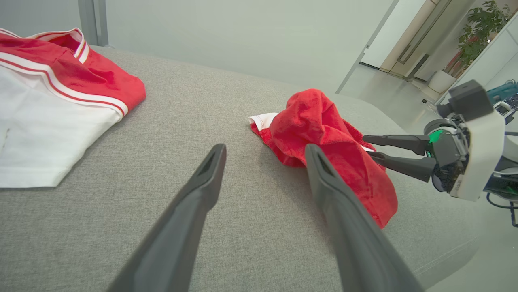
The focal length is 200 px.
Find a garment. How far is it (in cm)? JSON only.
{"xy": [308, 123], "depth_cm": 21.7}
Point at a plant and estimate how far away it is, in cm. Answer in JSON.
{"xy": [474, 37], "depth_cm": 285.7}
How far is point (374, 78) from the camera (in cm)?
275.9
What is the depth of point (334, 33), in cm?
74.1
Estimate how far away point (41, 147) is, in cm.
16.0
